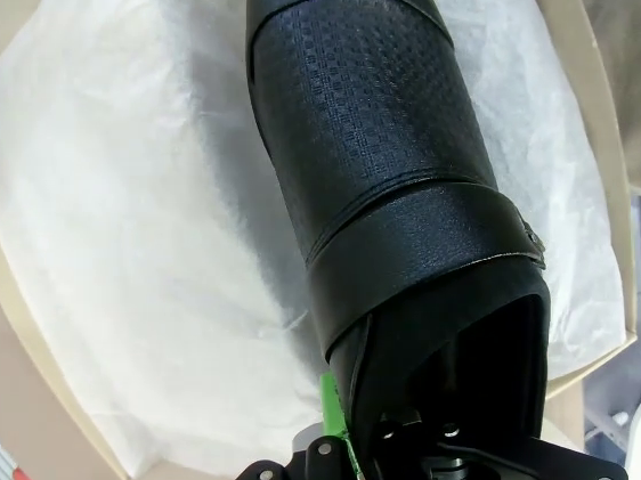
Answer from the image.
Which of these is closer to the viewer: pixel x=49, y=360 or pixel x=473, y=196?
pixel x=473, y=196
Depth of pixel x=422, y=212 from the viewer in cm? Digits only.
9.8
For this image, determine the depth of pixel x=438, y=243. Answer in cm. Digits only.
9.4
